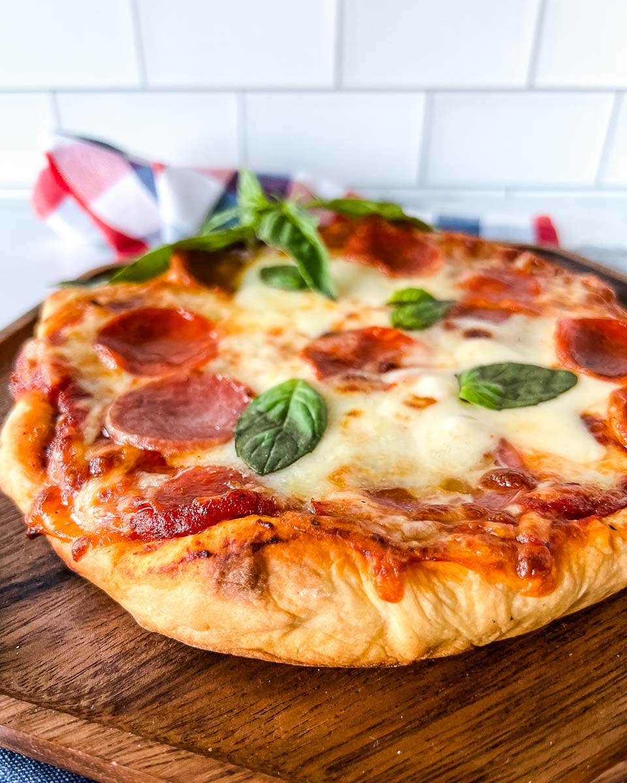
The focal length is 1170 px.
**Which is the more faraway one, the pepperoni slice seen at (x=196, y=504) or the fresh basil leaf seen at (x=165, y=252)?**
the fresh basil leaf

**Give me the longest visible dimension of the basil sprig seen at (x=270, y=231).**
approximately 13.4 cm

**If I drew a straight line from the basil sprig seen at (x=270, y=231) to the fresh basil leaf seen at (x=165, y=252), how long would it be?**
approximately 3.9 cm

